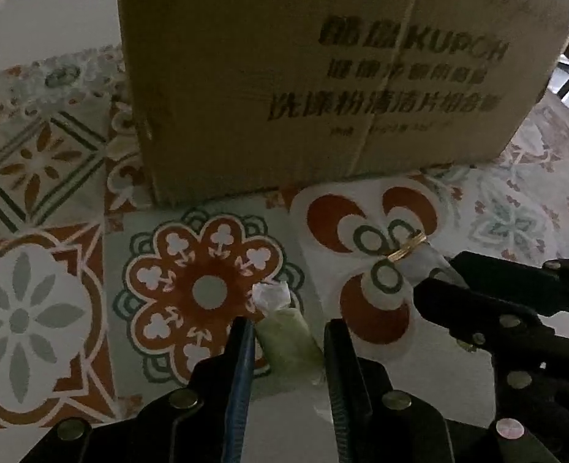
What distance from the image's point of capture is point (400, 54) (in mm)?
137

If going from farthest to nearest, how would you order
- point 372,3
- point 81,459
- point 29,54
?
point 29,54 > point 372,3 > point 81,459

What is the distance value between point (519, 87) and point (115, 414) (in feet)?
0.838

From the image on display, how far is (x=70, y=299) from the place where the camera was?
0.146m

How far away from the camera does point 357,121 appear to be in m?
0.165

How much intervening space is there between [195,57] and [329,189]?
10.7 cm

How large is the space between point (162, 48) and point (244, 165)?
0.229 feet

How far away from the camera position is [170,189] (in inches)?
6.45

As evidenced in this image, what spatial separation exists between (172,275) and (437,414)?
0.124 metres

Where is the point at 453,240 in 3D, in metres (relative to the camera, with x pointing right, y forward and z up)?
(0.093, 0.192, -0.005)

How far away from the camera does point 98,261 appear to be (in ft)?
0.520

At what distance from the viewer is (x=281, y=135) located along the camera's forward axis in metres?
0.159

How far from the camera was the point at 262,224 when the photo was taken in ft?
0.595

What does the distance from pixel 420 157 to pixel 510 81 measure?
0.071 m

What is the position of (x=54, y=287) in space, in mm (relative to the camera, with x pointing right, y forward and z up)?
(-105, 147, -25)

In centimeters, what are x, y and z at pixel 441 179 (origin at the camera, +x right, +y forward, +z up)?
(9.8, 21.9, 3.3)

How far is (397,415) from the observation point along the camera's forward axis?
7.3cm

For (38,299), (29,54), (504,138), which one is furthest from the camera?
(29,54)

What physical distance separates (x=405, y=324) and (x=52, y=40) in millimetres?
372

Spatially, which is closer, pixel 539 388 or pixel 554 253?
pixel 539 388

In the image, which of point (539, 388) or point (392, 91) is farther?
point (392, 91)

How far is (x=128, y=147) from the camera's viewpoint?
0.661 ft

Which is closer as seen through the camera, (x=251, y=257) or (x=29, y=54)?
(x=251, y=257)
